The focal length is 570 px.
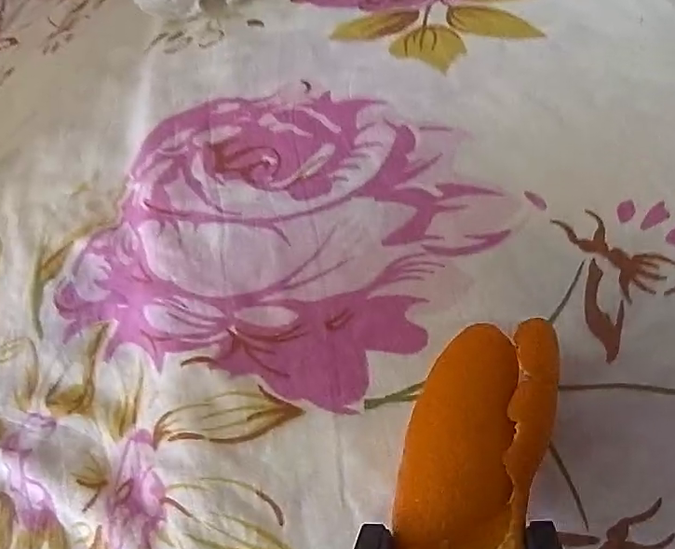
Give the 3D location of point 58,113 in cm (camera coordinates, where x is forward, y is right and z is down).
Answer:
(29.1, -16.0, -9.7)

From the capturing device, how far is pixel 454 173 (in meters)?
0.185

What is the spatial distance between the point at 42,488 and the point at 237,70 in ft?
0.616

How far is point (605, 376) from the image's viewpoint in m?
0.139

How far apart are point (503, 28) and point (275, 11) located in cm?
11.2

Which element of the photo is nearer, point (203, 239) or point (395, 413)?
point (395, 413)

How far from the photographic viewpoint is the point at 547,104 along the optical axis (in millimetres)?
190

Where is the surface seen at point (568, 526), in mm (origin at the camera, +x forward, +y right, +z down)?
(124, 56, 62)

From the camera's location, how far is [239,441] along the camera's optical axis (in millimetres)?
163

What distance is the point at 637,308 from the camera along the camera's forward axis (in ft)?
0.477

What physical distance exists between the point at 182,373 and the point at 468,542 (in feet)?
0.369

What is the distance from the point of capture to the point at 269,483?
6.05 inches

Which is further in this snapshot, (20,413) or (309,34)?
(309,34)

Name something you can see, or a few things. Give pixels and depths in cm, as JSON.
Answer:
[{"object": "curled orange peel", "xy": [475, 448], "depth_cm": 11.2}]

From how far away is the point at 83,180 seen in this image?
253 millimetres

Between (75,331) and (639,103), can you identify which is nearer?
(639,103)

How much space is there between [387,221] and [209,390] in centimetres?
7.6

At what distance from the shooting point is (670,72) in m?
0.184
